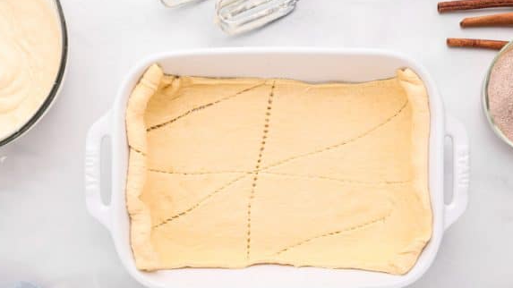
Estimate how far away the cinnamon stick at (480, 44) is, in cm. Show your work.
Opposite edges: (446, 42), (505, 45)
True span ≈ 8.4 cm
Span in the image = √((505 - 446)² + (45 - 42)²) = 59 px
Focal length ≈ 630 px
Distance = focal length × true span / span in the image = 630 × 8.4 / 59 = 89.7 cm
